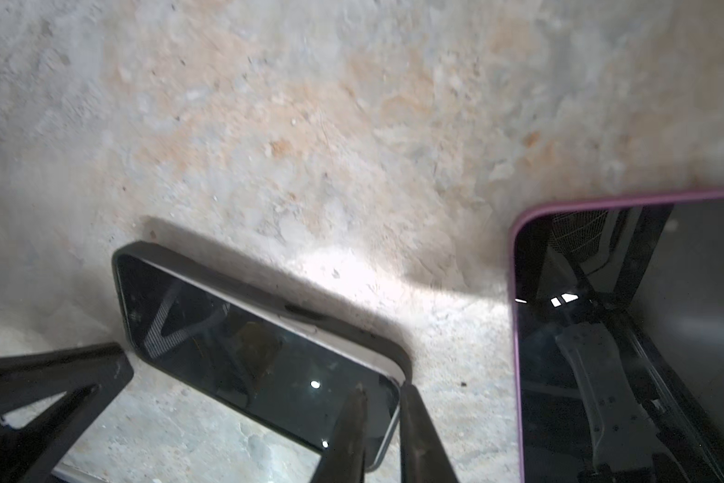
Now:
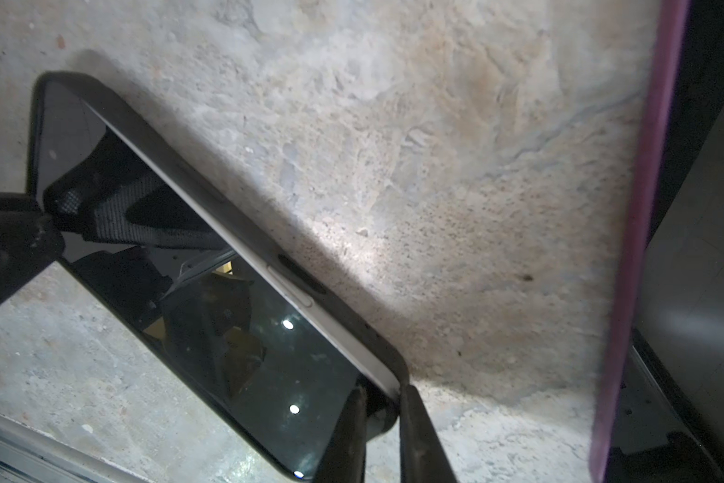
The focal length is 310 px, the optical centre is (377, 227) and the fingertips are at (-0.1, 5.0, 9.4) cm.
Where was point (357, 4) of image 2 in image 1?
[344, 233]
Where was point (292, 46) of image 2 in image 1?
[305, 250]
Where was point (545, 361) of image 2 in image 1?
[482, 435]
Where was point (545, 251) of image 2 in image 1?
[471, 369]
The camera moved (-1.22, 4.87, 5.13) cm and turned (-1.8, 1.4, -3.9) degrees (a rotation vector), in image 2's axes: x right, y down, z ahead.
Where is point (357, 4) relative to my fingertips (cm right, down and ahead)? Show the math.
Same point in image 1: (344, 233)
Lens distortion: small
With the camera's turn undone = (344, 233) rotated by (1.8, -1.4, 3.9) degrees = (336, 221)
Disparity in y = 221 - 4 = 217 px
Pixels from centre = 221 - 227 = -6 px
Depth = (focal length · move down - pixels from centre · move ahead) / disparity = (310 · 4.87 - (-6) · 5.13) / 217 = (1509.7 - (-30.78)) / 217 = 1540.48 / 217 = 7.1 cm
Right of the camera ≈ -0.5 cm
Down from the camera ≈ -4.8 cm
Offset = (right, down, depth) - fingertips = (-0.5, -4.8, 7.1) - (-0.1, 5.0, 9.4) = (-0.4, -9.8, -2.3) cm
Between the fingers? no
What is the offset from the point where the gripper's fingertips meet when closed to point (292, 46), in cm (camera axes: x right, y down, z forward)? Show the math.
Same point in image 1: (305, 250)
Lens distortion: small
With the camera's turn undone = (305, 250) rotated by (1.8, -1.4, 3.9) degrees = (296, 235)
Disparity in y = 235 - 46 = 189 px
Pixels from centre = 235 - 227 = 8 px
Depth = (focal length · move down - pixels from centre · move ahead) / disparity = (310 · 4.87 - 8 · 5.13) / 189 = (1509.7 - 41.04) / 189 = 1468.66 / 189 = 7.8 cm
Right of the camera ≈ -2.1 cm
Down from the camera ≈ -4.3 cm
Offset = (right, down, depth) - fingertips = (-2.1, -4.3, 7.8) - (-0.1, 5.0, 9.4) = (-2.0, -9.3, -1.6) cm
Between the fingers? no
